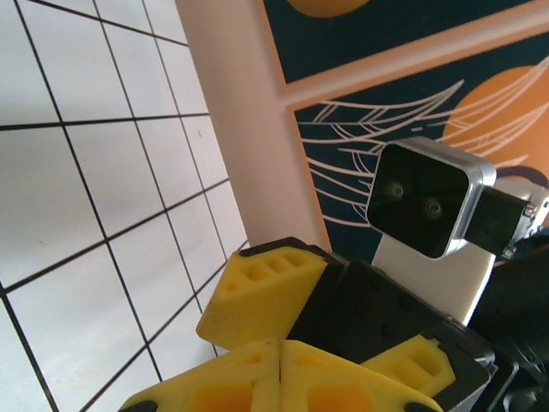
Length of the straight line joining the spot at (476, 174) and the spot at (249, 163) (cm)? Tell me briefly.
I get 51.9 centimetres.
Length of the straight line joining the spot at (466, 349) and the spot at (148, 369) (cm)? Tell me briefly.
I get 28.5 centimetres.
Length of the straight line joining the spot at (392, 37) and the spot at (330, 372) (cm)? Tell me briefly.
I get 58.5 centimetres.
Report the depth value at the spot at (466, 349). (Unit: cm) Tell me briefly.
The camera is 14.1 centimetres from the spot at (466, 349).
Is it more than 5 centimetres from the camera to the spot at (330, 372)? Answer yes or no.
yes
